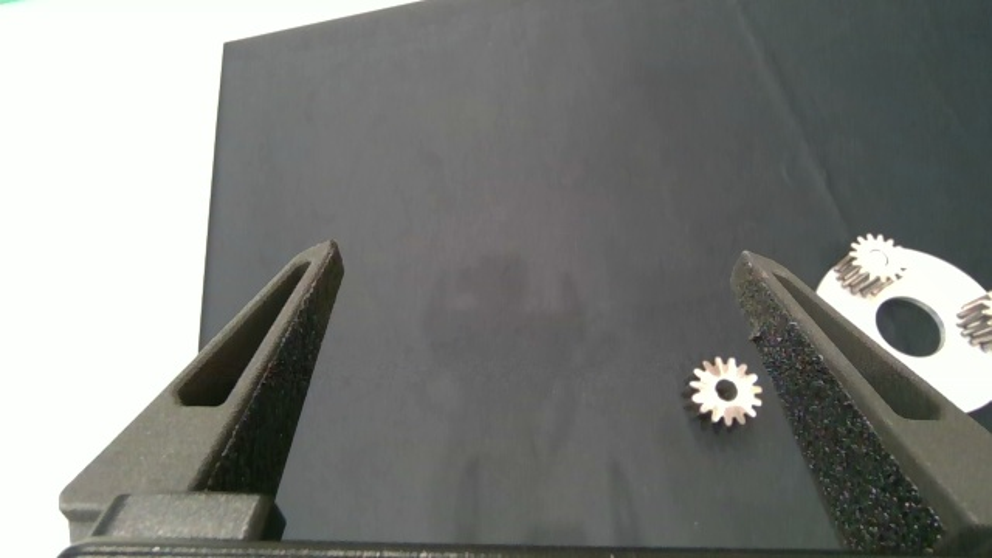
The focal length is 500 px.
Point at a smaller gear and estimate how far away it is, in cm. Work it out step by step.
Location: (724, 396)
Opposite edges: (695, 392), (760, 392)
Size in pixels = 760 - 695 = 65 px
Real size ≈ 4.7 cm
Distance from the camera = focal length * real size / size in pixels = 500 * 4.7 / 65 = 36.2 cm
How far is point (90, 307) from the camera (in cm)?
47.1
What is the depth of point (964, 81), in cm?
49.9
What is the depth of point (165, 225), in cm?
50.1
